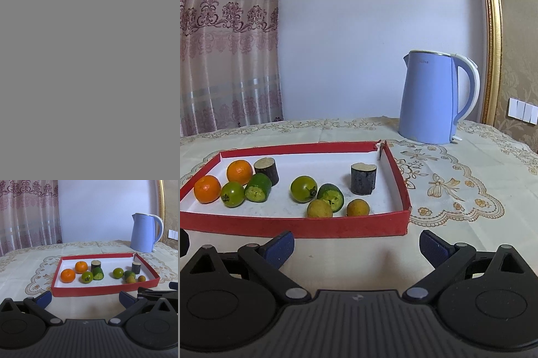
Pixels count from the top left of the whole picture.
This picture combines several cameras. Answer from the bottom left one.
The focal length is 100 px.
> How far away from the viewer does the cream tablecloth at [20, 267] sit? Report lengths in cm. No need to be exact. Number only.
39
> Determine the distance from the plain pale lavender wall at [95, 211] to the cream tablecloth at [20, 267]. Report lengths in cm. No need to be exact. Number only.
103
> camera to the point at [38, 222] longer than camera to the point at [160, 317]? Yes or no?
yes
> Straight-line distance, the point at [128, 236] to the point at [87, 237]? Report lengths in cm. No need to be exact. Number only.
51
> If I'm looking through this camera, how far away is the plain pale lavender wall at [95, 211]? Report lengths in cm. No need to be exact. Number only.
107
